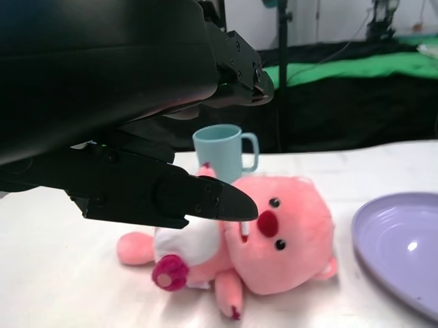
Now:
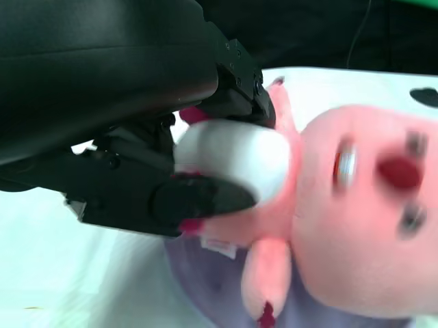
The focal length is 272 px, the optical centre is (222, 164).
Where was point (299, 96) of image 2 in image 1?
[412, 165]
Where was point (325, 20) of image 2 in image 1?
[404, 105]
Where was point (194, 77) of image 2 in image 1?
on the gripper
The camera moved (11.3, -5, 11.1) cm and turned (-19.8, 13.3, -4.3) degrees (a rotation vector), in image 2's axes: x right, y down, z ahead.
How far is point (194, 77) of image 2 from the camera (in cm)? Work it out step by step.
Match in image 1: it moves with the camera, so can't triangulate
Estimated depth ≈ 7.9 cm
